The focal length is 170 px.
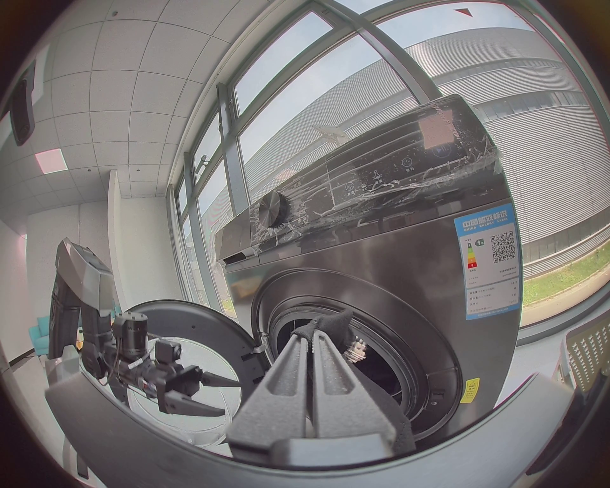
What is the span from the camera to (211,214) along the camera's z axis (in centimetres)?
203.4

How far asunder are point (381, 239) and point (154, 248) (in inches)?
163.75

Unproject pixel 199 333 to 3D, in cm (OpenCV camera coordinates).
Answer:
(-24.5, 20.9, 31.2)

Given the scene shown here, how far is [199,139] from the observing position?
6.643 ft

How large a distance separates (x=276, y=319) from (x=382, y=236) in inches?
10.70

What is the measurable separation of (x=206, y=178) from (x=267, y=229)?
7.568ft

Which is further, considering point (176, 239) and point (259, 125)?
point (176, 239)

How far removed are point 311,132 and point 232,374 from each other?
1247mm

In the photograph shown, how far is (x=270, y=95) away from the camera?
42.40 inches

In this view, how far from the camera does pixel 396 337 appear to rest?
18.3 cm

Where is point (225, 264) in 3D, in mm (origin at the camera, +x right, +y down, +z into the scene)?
(-219, 57, 423)

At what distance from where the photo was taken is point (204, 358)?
29.5cm

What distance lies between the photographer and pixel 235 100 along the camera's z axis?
139.4cm

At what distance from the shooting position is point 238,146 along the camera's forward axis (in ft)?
4.742

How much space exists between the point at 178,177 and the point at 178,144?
0.986 meters

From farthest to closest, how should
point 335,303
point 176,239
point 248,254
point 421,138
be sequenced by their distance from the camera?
point 176,239 > point 248,254 > point 335,303 > point 421,138

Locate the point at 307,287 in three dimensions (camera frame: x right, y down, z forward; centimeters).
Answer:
(0.3, 7.1, 26.2)

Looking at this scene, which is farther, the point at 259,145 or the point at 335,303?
the point at 259,145

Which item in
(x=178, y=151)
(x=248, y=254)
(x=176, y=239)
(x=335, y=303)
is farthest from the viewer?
(x=176, y=239)

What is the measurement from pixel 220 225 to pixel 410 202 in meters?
2.080

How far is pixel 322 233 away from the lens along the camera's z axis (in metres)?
0.217

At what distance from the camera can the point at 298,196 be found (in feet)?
0.772

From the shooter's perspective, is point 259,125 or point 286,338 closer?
point 286,338
